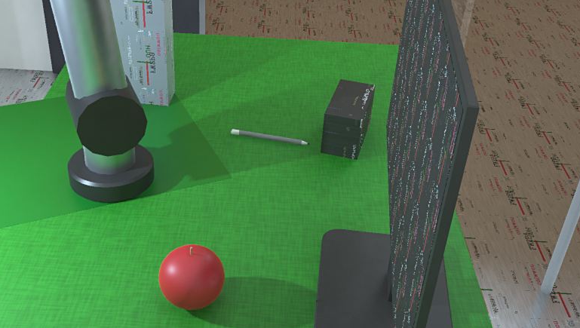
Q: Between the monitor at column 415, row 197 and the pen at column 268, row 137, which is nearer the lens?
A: the monitor
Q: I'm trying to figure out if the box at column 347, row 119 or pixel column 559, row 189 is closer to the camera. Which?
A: the box at column 347, row 119
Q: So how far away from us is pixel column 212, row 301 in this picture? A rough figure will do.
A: approx. 847 mm
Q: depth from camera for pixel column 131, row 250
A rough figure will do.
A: approx. 943 mm
